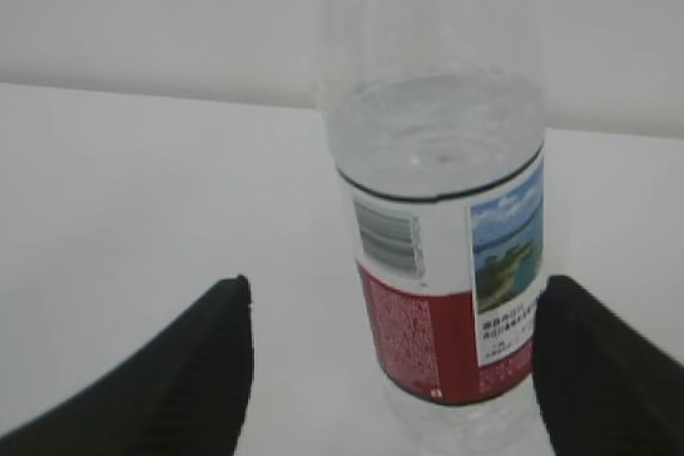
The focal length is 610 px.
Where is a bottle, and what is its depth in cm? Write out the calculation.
Position in the image: (434, 104)
Edge pixels: (339, 174), (542, 173)
Apparent span = √((542 - 339)² + (174 - 173)²) = 203 px
Actual span ≈ 5.8 cm
Distance from the camera = focal length × actual span / apparent span = 610 × 5.8 / 203 = 17.4 cm
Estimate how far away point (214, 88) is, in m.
0.531
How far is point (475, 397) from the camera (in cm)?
20.7
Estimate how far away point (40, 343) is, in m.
0.304
